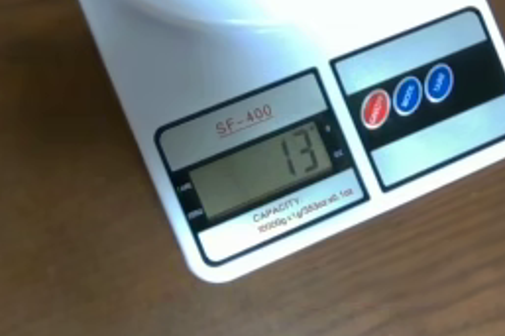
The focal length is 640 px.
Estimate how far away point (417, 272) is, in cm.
25.8
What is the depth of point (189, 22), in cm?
23.5
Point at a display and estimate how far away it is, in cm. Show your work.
Position in the image: (278, 162)
Edges: (198, 197), (323, 144)
Apparent size = sqrt((323 - 198)^2 + (197 - 144)^2) = 136 px
Physical size ≈ 5.1 cm
Distance = focal length * physical size / apparent size = 640 * 5.1 / 136 = 24.0 cm
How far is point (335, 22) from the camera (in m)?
0.250
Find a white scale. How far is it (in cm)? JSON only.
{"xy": [313, 75], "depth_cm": 24.7}
